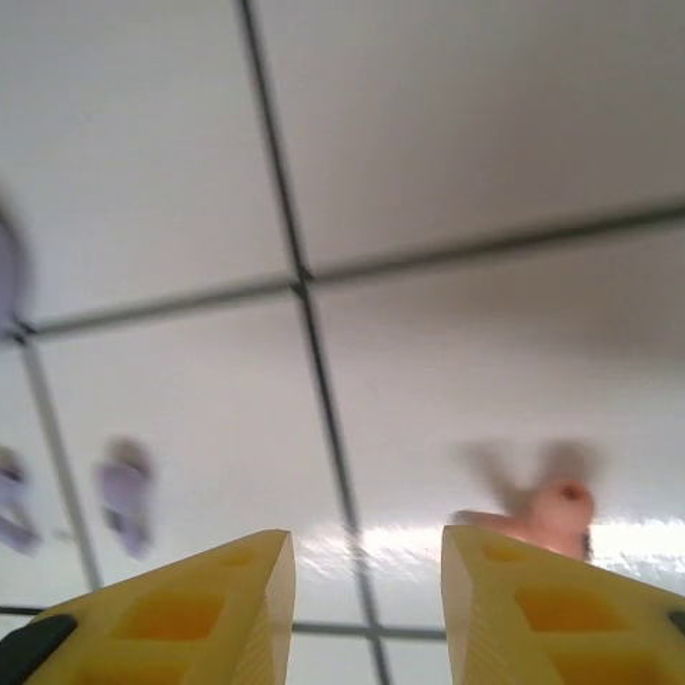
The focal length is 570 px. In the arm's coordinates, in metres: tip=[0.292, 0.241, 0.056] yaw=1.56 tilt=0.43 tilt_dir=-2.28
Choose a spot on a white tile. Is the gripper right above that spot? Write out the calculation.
White tile: at (116, 110)
Going straight down, the gripper lands at: (434, 445)
Offset right in the image ~ -0.086 m
Offset up in the image ~ 0.088 m
Image right, in the arm's axes = (cos(yaw), sin(yaw)) = (cos(1.56), sin(1.56)) = (0.011, 1.000)
Image up, in the arm's axes = (-sin(yaw), cos(yaw)) = (-1.000, 0.011)
Move = offset right * image right + offset up * image up = -0.086 * (0.011, 1.000) + 0.088 * (-1.000, 0.011) = (-0.089, -0.085) m
Target = tip + move = (0.292, 0.241) + (-0.089, -0.085) = (0.203, 0.156) m
Length of the move = sqrt((-0.089)**2 + (-0.085)**2) = 0.123 m
Lined up (within 0.02 m)? 0.123 >= 0.02, so no
